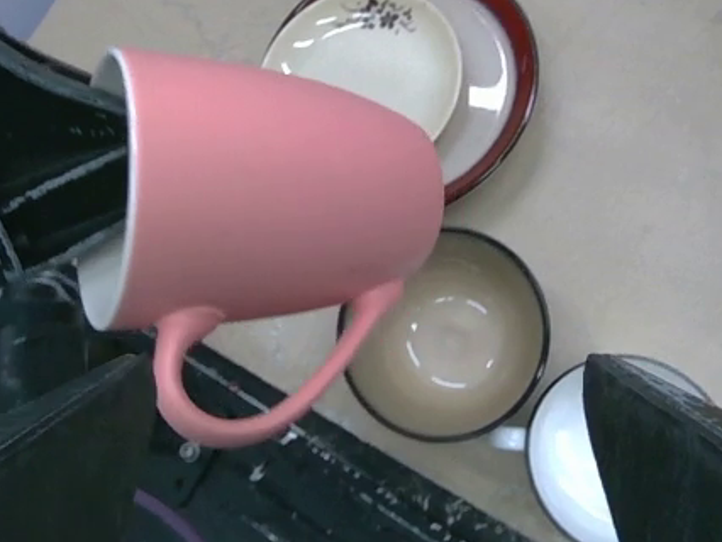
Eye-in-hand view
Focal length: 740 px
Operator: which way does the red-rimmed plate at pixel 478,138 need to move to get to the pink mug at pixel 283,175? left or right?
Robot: Left
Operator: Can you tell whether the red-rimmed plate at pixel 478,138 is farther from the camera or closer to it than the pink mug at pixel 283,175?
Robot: Farther
